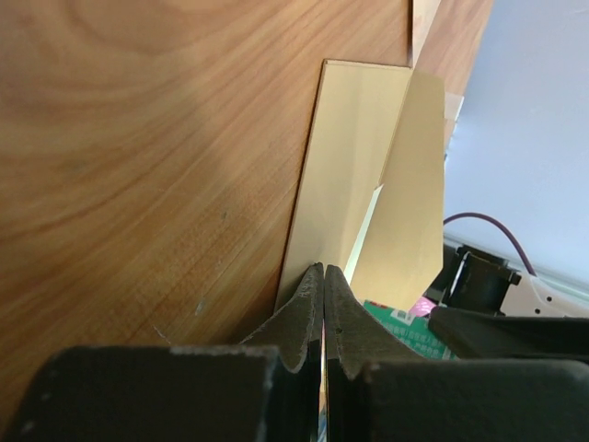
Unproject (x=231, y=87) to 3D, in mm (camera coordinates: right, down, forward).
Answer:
(-10, -22, 67)

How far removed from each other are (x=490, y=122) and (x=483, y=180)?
0.124 metres

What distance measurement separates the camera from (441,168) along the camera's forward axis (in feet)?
0.651

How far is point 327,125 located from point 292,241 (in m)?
0.035

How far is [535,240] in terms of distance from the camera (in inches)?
30.44

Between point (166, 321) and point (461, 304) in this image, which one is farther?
point (461, 304)

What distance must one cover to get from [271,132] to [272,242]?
34 millimetres

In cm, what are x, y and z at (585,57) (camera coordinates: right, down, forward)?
(42.5, -23.9, 54.3)

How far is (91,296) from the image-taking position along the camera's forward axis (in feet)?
0.183

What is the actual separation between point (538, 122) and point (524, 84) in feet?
0.239

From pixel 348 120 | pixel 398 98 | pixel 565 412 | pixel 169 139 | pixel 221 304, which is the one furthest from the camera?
pixel 398 98

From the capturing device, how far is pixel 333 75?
0.102 meters

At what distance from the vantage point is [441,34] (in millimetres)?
225

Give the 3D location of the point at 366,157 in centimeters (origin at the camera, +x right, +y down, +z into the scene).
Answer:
(3.0, -2.6, 16.1)

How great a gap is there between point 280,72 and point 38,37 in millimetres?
48

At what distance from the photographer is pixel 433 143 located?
0.634 ft

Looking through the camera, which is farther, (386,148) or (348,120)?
(386,148)

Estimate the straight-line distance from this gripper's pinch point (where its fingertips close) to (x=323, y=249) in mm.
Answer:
9

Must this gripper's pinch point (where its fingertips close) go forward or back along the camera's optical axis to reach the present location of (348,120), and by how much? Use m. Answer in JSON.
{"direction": "back", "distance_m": 0.024}

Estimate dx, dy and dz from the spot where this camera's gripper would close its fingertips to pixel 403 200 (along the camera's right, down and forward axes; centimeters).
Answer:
(4.7, -3.0, 5.8)

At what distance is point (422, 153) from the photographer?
196mm

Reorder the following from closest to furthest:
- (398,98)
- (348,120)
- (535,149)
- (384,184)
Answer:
(348,120) < (398,98) < (384,184) < (535,149)

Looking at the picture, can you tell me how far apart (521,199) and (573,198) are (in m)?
0.088

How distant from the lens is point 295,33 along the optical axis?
7.9cm

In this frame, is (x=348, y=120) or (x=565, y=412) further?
(x=348, y=120)

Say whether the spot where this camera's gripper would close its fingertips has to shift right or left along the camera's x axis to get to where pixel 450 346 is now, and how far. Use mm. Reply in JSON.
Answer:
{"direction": "right", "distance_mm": 59}

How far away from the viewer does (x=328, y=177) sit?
0.418 ft
